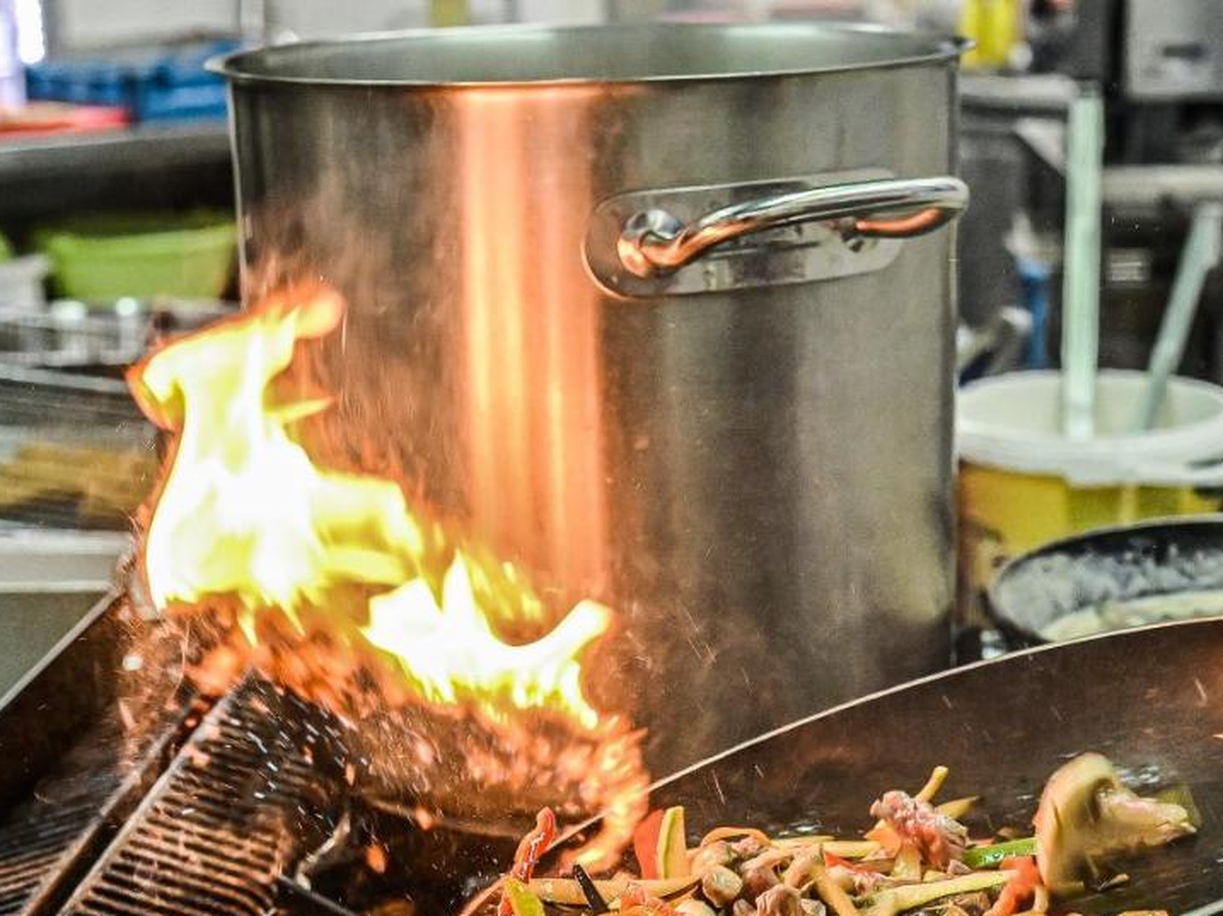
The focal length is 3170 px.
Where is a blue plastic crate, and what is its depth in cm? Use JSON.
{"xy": [139, 81], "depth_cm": 392.1}
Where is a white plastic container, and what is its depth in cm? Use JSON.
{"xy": [1092, 469], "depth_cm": 163.6}
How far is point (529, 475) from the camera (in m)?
1.233
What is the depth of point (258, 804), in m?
1.356
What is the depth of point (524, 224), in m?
1.205
